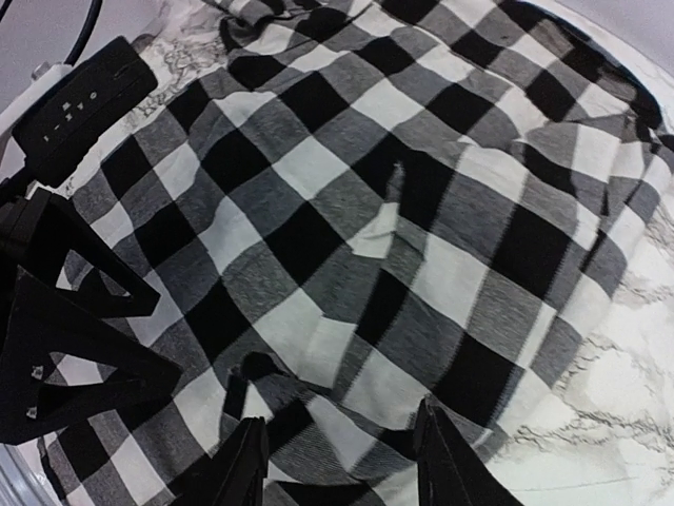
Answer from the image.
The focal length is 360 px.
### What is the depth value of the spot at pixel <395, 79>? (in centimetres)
About 26.6 centimetres from the camera.

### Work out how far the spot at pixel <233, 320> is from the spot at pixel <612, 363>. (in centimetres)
Approximately 25.3 centimetres.

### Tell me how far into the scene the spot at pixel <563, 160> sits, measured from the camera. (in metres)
0.213 metres or so.

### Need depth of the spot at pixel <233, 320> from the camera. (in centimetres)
Roughly 21.3 centimetres.

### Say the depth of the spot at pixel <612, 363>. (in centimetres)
18.4 centimetres from the camera.

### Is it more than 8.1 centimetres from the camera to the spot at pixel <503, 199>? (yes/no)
Yes

